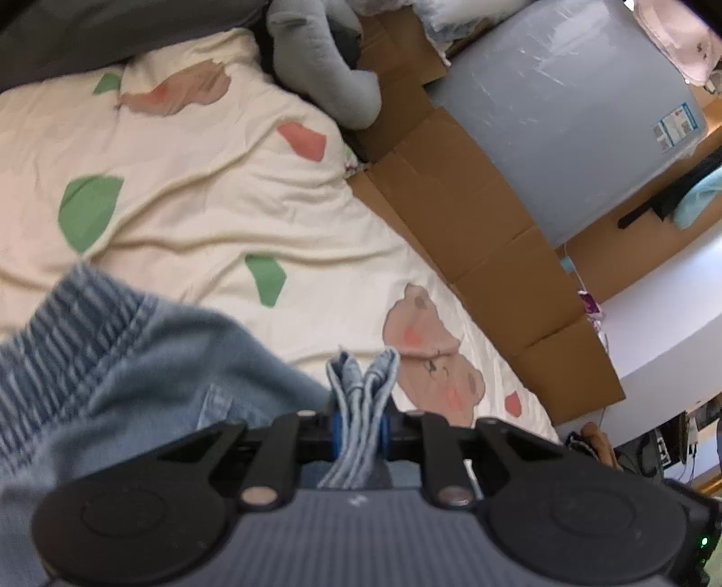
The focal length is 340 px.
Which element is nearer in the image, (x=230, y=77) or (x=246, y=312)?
(x=246, y=312)

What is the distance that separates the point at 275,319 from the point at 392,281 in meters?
0.205

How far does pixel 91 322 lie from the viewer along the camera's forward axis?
0.108m

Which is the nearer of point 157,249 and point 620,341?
point 157,249

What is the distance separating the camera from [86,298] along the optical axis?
10.5cm

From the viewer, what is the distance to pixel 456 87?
1.765 feet

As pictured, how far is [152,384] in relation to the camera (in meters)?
0.132

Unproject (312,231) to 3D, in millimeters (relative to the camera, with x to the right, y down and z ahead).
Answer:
(-50, -93, 360)

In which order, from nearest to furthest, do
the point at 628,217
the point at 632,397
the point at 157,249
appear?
the point at 157,249 < the point at 632,397 < the point at 628,217

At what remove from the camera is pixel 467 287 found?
0.661m

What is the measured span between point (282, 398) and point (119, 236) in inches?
6.35

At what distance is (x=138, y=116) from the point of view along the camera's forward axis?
23.2 centimetres

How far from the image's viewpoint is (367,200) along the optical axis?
0.582 meters

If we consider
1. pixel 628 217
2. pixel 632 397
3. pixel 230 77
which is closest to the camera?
pixel 230 77

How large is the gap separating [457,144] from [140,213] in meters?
0.569

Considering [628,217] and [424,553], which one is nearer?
[424,553]

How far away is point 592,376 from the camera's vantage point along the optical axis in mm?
580

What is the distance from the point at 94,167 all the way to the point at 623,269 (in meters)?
1.128

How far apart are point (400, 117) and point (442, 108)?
0.087 metres

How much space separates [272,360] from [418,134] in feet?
1.894

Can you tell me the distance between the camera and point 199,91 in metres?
0.286

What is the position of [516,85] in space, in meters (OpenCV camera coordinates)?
(0.319, -0.460, 0.490)

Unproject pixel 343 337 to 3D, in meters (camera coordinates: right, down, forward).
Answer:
(-0.014, 0.021, 0.320)
